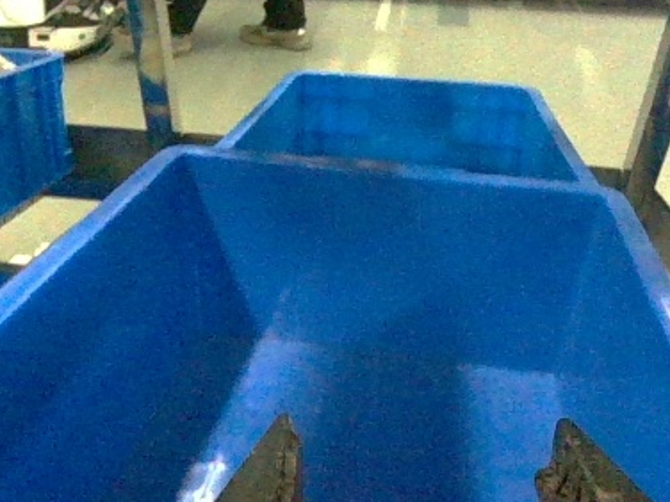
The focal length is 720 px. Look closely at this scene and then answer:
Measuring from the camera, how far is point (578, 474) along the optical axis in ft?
0.27

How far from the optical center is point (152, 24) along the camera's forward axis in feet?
2.90

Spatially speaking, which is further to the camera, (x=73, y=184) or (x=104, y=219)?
(x=73, y=184)

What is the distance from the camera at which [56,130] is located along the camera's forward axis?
0.98 metres

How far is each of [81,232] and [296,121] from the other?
1.771ft

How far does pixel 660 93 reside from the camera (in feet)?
2.85

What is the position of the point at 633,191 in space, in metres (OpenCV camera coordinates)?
(0.393, -0.078, 0.926)

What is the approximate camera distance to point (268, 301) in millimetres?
612

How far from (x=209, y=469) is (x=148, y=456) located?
0.04m

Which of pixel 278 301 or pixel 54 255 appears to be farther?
pixel 278 301

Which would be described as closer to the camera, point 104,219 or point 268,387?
point 104,219

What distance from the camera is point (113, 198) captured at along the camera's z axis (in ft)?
1.57

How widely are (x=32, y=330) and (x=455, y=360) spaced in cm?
35.4

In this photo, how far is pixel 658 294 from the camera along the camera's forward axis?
39.1cm

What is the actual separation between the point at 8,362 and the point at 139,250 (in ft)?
0.52

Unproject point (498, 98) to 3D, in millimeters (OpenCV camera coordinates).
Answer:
(212, -197, 925)

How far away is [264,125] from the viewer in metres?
0.77

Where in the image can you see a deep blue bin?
(2,426)
